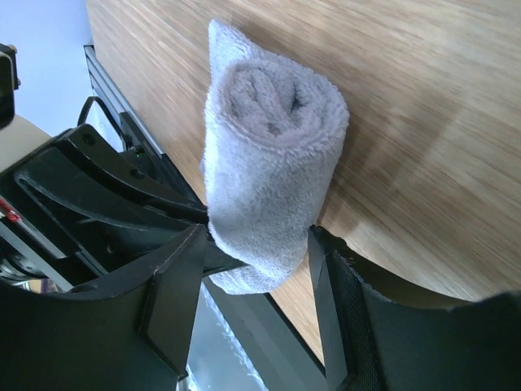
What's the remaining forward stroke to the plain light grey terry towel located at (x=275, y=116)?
1.1 in
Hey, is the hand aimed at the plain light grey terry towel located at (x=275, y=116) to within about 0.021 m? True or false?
false
